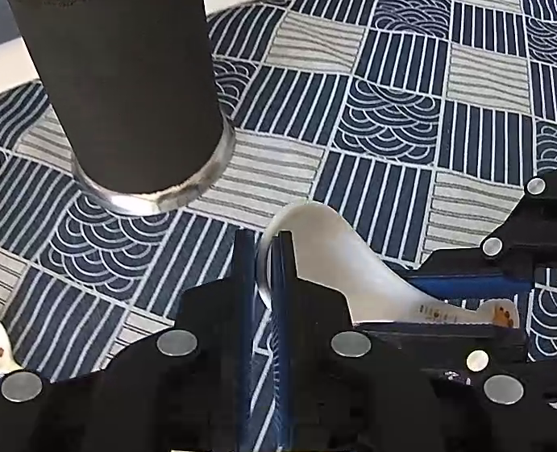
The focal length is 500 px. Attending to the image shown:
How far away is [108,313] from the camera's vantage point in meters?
0.279

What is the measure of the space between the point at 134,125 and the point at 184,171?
0.185 feet

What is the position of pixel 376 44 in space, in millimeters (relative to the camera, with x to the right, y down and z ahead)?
(85, -153, 399)

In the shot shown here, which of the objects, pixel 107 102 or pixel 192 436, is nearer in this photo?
pixel 192 436

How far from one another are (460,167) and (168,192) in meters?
0.197

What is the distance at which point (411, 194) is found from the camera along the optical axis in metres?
0.317

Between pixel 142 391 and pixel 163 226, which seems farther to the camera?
pixel 163 226

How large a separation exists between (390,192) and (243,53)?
178mm

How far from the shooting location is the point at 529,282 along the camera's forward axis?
15.1cm

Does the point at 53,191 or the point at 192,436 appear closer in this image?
the point at 192,436

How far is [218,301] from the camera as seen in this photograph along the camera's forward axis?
9.6 centimetres

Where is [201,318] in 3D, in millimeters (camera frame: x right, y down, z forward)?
(-14, 18, 93)

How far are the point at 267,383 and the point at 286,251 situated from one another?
0.543 feet

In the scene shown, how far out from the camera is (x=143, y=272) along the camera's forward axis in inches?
11.53

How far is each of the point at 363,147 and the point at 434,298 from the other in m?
0.187

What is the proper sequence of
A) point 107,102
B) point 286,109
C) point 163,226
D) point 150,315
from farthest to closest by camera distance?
1. point 286,109
2. point 163,226
3. point 150,315
4. point 107,102

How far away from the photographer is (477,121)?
0.350 metres

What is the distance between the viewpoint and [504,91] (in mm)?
363

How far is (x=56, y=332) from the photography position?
26.9 centimetres

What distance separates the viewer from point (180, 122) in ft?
0.911

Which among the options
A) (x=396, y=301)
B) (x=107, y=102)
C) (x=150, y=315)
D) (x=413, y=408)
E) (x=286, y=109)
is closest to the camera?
(x=413, y=408)

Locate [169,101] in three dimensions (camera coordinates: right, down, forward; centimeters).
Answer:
(-6.0, -6.7, 26.0)

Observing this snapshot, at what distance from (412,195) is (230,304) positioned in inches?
9.61
